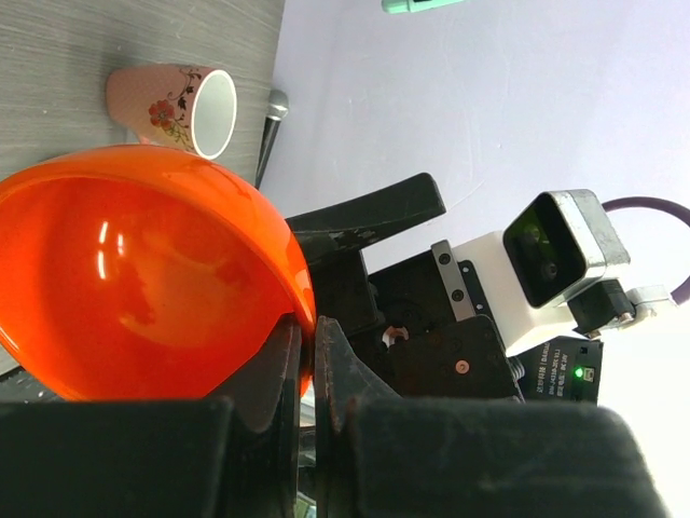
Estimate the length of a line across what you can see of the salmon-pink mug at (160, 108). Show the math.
True size ≈ 12.0 cm
Opposite edges: (106, 104), (235, 114)
Size in the image = √((235 − 106)² + (114 − 104)²) = 129 px
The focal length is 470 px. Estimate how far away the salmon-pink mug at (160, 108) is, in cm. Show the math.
Distance from the camera = focal length × true size / size in the image = 470 × 12.0 / 129 = 43.7 cm
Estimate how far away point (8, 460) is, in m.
0.031
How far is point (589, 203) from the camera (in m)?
0.198
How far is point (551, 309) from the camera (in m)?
0.214
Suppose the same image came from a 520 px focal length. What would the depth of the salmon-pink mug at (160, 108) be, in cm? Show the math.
Distance from the camera = focal length × true size / size in the image = 520 × 12.0 / 129 = 48.4 cm
